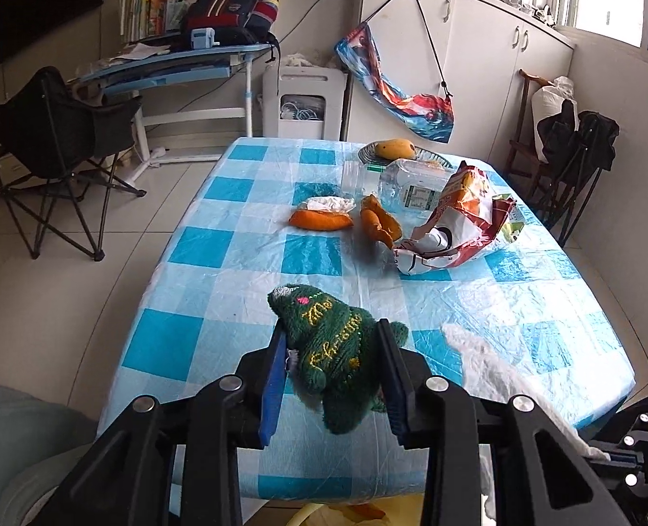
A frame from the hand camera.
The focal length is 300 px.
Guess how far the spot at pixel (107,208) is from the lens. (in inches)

40.4

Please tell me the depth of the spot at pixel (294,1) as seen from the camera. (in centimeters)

97.2

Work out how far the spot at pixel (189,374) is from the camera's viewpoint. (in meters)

0.178

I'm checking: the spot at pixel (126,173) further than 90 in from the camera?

No

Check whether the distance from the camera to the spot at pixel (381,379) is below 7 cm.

No

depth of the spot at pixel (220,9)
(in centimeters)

69.2

